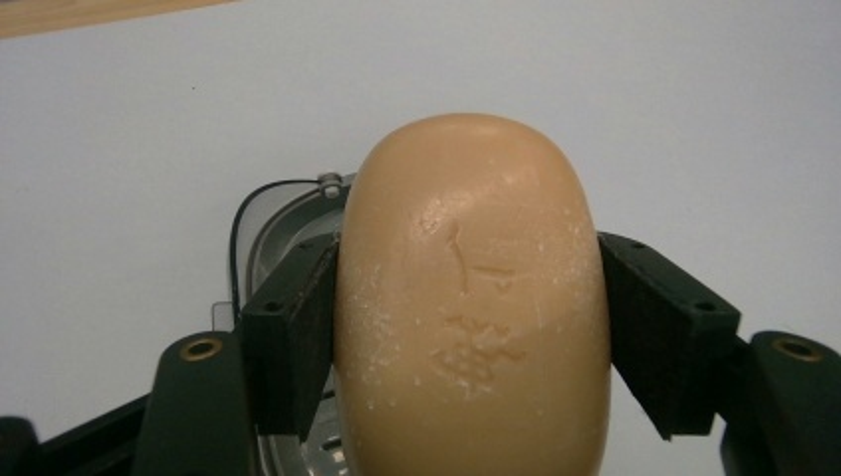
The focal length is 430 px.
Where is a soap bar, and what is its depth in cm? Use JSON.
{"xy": [471, 344], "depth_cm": 7.3}
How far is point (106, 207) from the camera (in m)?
0.216
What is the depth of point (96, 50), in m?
0.271
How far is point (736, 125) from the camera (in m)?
0.278
